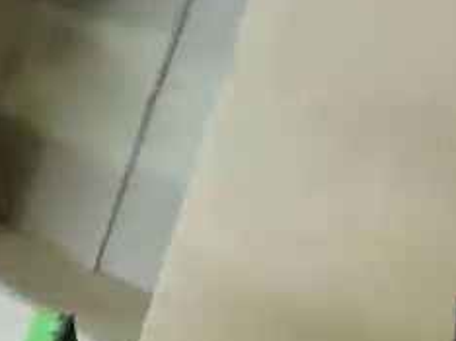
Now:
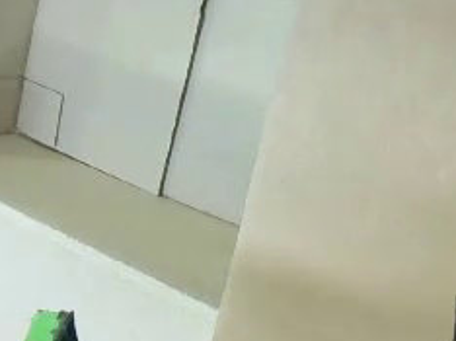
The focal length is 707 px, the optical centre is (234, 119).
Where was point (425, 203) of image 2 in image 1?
[314, 276]
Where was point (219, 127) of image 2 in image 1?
[156, 212]
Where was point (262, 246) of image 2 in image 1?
[175, 302]
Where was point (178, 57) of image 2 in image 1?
[125, 146]
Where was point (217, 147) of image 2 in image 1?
[152, 229]
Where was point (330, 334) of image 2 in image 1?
out of view
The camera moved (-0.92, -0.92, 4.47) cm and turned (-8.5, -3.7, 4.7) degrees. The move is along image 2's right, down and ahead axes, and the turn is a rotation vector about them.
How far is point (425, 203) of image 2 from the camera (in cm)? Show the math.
In image 1: (314, 276)
Lens distortion: too large to triangulate
Estimated depth: about 20.1 cm
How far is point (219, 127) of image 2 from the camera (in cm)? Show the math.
In image 1: (156, 212)
Lens distortion: small
With the camera's turn undone = (156, 212) rotated by (8.5, 3.7, -4.7) degrees = (206, 111)
Disparity in y = 111 - 127 = -16 px
Pixels from centre = 111 - 119 = -8 px
Depth = (focal length * move down - pixels from centre * move ahead) / disparity = (707 * (-0.92) - (-8) * 4.47) / (-16) = (-650.44 - (-35.76)) / (-16) = -614.68 / (-16) = 38.4 cm
